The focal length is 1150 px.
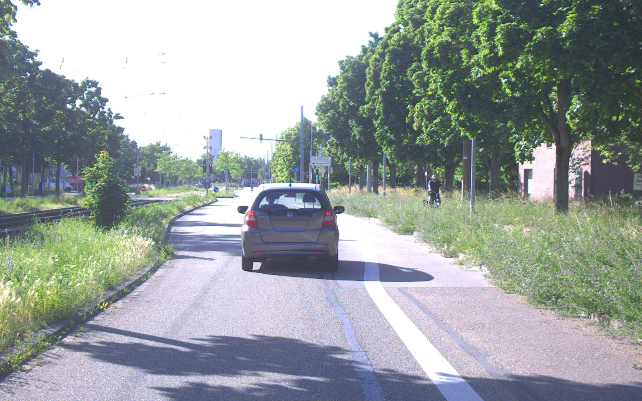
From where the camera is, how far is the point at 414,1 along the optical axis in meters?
63.5

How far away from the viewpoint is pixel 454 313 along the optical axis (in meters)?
13.2

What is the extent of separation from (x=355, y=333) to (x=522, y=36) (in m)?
14.4

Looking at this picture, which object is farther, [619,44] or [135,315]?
[619,44]

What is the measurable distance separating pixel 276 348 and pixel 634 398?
3.49 metres

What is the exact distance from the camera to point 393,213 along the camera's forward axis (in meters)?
40.5

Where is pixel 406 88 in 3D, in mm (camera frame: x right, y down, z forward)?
(4587, -5612, 59941)

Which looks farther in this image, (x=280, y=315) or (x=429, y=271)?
(x=429, y=271)

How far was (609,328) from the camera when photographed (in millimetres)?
11051

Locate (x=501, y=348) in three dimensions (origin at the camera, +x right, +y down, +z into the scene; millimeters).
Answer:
(1687, 1397, 10588)

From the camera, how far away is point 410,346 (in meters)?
10.7

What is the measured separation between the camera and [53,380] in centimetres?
857

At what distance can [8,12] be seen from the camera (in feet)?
43.9

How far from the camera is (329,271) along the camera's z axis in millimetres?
19327

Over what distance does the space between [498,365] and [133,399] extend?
3.14 m

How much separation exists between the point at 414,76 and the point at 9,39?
4542 centimetres

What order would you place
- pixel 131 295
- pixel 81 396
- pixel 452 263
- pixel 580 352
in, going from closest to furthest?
1. pixel 81 396
2. pixel 580 352
3. pixel 131 295
4. pixel 452 263

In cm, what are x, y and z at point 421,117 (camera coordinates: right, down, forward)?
(525, -405, 5880)

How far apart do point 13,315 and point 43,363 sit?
1.18 meters

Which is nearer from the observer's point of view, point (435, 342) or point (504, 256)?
point (435, 342)

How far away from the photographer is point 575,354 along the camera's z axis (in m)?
10.2

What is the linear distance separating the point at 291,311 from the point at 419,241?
51.0 feet

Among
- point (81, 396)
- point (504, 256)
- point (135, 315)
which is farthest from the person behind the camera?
point (504, 256)
